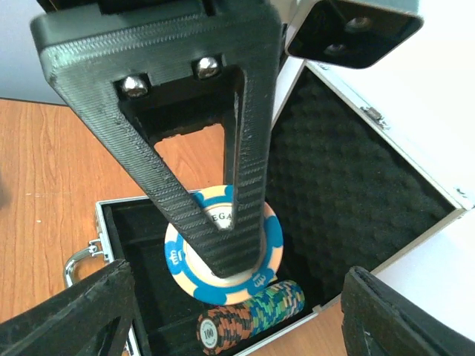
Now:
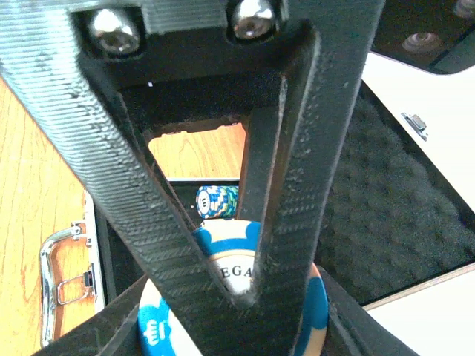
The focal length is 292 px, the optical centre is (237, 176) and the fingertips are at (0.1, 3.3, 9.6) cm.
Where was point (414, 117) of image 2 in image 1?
[371, 109]
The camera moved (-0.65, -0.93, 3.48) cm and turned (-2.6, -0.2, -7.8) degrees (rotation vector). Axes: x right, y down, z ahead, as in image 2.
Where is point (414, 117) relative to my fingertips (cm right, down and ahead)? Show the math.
Match in image 1: (371, 109)
Lens distortion: small
With the camera's turn undone = (371, 109) rotated by (2.6, 0.2, 7.8) degrees = (382, 114)
Disparity in x = 382 - 414 = -32 px
Pixels from centre = 382 - 237 = 145 px
Depth = (focal length * move right - pixels from centre * move ahead) / disparity = (292 * (-0.65) - 145 * 3.48) / (-32) = (-189.8 - 504.6) / (-32) = -694.4 / (-32) = 21.7 cm
Right of the camera ≈ 13.4 cm
Down from the camera ≈ -4.5 cm
Offset = (right, down, depth) - fingertips = (13.4, -4.5, 21.7) - (0.1, 3.3, 9.6) = (13.3, -7.8, 12.1) cm
Between the fingers? no
